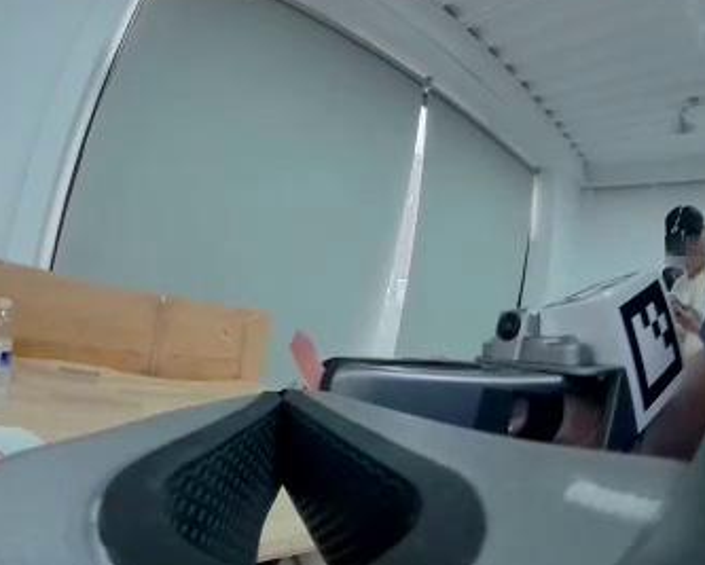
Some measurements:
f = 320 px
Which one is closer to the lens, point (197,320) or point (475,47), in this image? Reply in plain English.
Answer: Between point (197,320) and point (475,47), the lens is nearest to point (197,320).
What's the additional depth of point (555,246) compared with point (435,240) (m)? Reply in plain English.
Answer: From the camera, point (555,246) is more distant than point (435,240) by 0.98 m.
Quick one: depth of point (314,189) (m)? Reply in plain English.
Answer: In camera coordinates, point (314,189) has a depth of 1.58 m.
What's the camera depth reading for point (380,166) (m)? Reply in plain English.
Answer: Looking through the camera, point (380,166) is about 1.85 m away.
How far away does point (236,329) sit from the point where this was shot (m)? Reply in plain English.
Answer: The camera depth at point (236,329) is 1.16 m.
